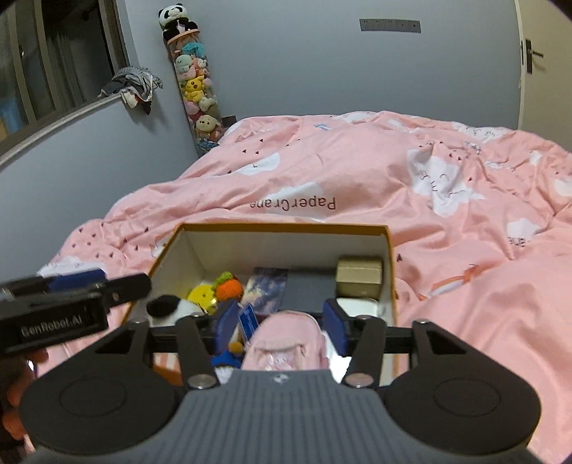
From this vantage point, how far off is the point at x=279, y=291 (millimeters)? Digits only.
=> 377
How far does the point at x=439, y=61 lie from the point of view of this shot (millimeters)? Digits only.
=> 1291
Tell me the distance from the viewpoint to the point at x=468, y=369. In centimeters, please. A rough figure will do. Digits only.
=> 5
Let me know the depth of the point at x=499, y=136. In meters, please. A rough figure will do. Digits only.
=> 0.69
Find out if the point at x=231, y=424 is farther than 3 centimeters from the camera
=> Yes.
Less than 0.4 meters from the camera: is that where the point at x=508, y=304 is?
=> Yes.
